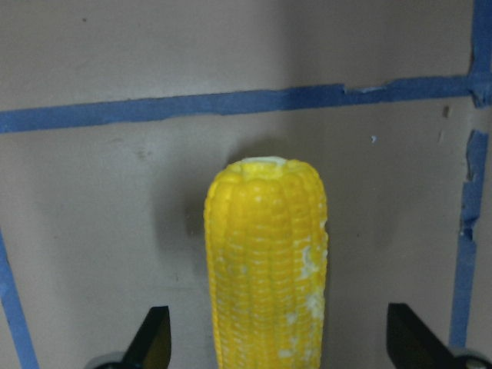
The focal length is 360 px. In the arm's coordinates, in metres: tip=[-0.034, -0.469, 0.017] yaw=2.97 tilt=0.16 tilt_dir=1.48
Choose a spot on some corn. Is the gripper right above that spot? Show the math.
Corn: at (267, 237)
Spot straight below the gripper: (275, 313)
Offset right in the picture ≈ -0.006 m
Offset up in the picture ≈ 0.046 m
Picture right, in the arm's axes = (cos(yaw), sin(yaw)) = (cos(2.97), sin(2.97)) = (-0.985, 0.171)
Picture up, in the arm's axes = (-sin(yaw), cos(yaw)) = (-0.171, -0.985)
Move = offset right × picture right + offset up × picture up = -0.006 × (-0.985, 0.171) + 0.046 × (-0.171, -0.985) = (-0.002, -0.046) m
Goal = tip + move = (-0.034, -0.469) + (-0.002, -0.046) = (-0.036, -0.515) m
Distance to move = √((-0.002)² + (-0.046)²) = 0.046 m
Lined up (within 0.02 m)? 0.046 ≥ 0.02, so no
